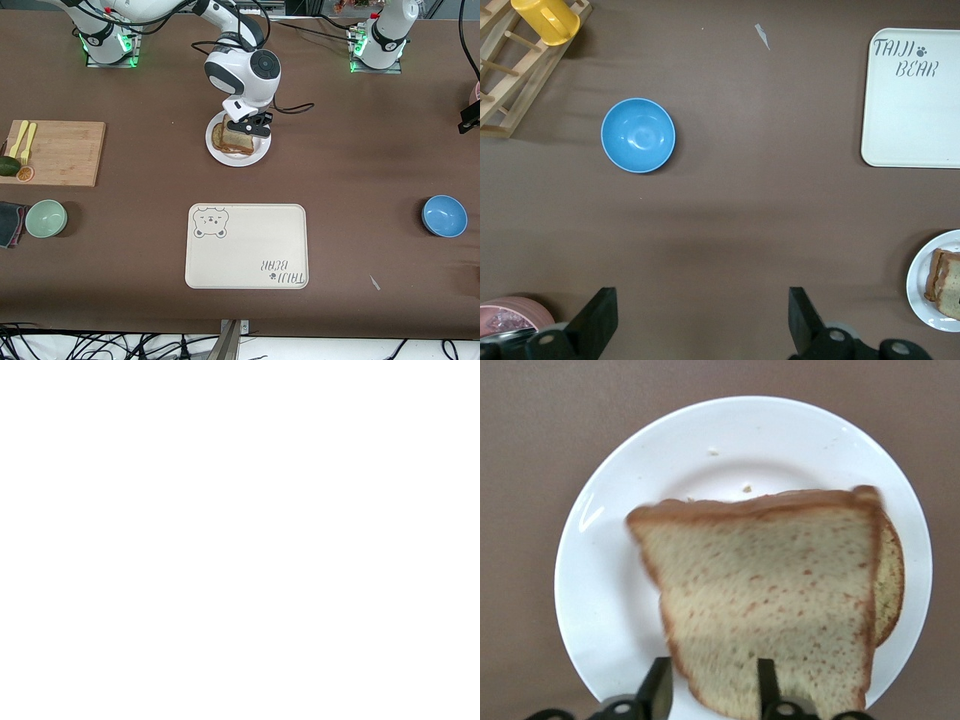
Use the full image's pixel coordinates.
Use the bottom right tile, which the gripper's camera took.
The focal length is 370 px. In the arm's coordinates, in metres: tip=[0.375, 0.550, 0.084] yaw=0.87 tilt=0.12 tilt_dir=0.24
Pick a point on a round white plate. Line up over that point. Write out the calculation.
Round white plate: at (720, 439)
Where the gripper would land: (715, 658)
Gap right in the picture ≈ 0.009 m
Gap up in the picture ≈ 0.109 m
Picture right, in the arm's axes = (cos(yaw), sin(yaw)) = (cos(0.87), sin(0.87)) = (0.645, 0.764)
Picture up, in the arm's axes = (-sin(yaw), cos(yaw)) = (-0.764, 0.645)
Move = gap right × picture right + gap up × picture up = 0.009 × (0.645, 0.764) + 0.109 × (-0.764, 0.645) = (-0.077, 0.077) m
Target = tip + move = (0.375, 0.550) + (-0.077, 0.077) = (0.298, 0.627) m
Distance to move = √((-0.077)² + 0.077²) = 0.109 m
Lined up already (within 0.02 m)? 0.109 ≥ 0.02, so no
